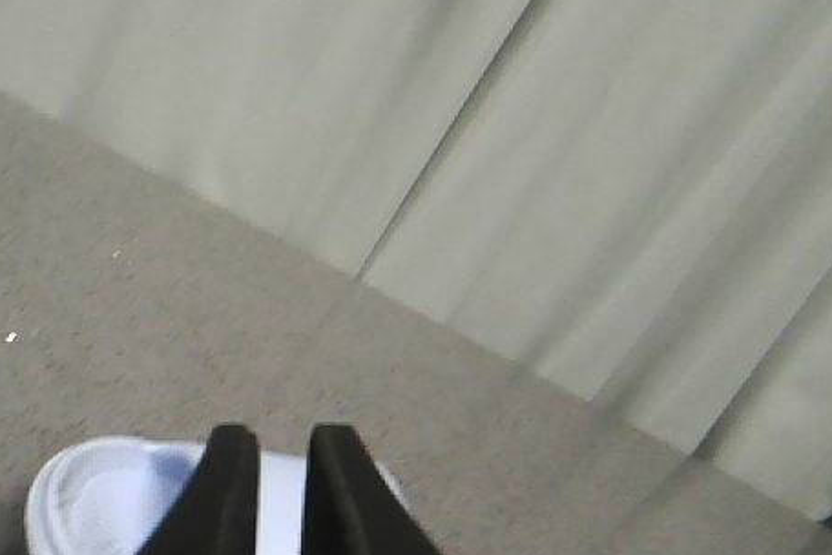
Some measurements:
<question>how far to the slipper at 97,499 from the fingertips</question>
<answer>19.6 centimetres.</answer>
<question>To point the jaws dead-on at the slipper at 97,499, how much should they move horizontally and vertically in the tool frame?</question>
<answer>Left 6.0 centimetres and down 11.2 centimetres.</answer>
